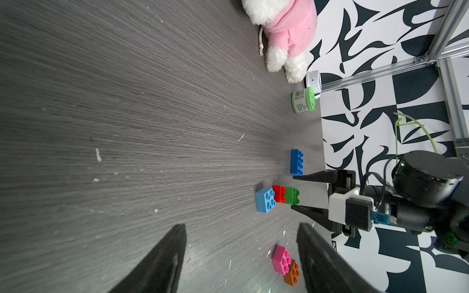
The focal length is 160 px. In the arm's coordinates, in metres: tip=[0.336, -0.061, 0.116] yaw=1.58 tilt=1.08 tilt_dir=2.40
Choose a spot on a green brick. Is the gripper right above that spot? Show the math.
Green brick: at (292, 193)
Spot straight below the gripper: (155, 214)
Error right in the picture ≈ 0.239 m
Error up in the picture ≈ 0.007 m
Picture right, in the arm's axes = (cos(yaw), sin(yaw)) = (cos(1.58), sin(1.58)) = (-0.009, 1.000)
Picture up, in the arm's axes = (-sin(yaw), cos(yaw)) = (-1.000, -0.009)
Move = error right · picture right + error up · picture up = 0.239 · (-0.009, 1.000) + 0.007 · (-1.000, -0.009) = (-0.009, 0.239) m
New position = tip + move = (0.336, -0.061) + (-0.009, 0.239) = (0.327, 0.178) m
Length of the move = √((-0.009)² + 0.239²) = 0.239 m
Lined up (within 0.02 m)? 0.239 ≥ 0.02, so no
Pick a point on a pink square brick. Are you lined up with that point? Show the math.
Pink square brick: at (281, 259)
Spot straight below the gripper: (155, 214)
Error right in the picture ≈ 0.237 m
Error up in the picture ≈ -0.105 m
Picture right, in the arm's axes = (cos(yaw), sin(yaw)) = (cos(1.58), sin(1.58)) = (-0.009, 1.000)
Picture up, in the arm's axes = (-sin(yaw), cos(yaw)) = (-1.000, -0.009)
Move = error right · picture right + error up · picture up = 0.237 · (-0.009, 1.000) + (-0.105) · (-1.000, -0.009) = (0.103, 0.238) m
New position = tip + move = (0.336, -0.061) + (0.103, 0.238) = (0.439, 0.177) m
Length of the move = √(0.103² + 0.238²) = 0.259 m
Lined up (within 0.02 m)? 0.259 ≥ 0.02, so no
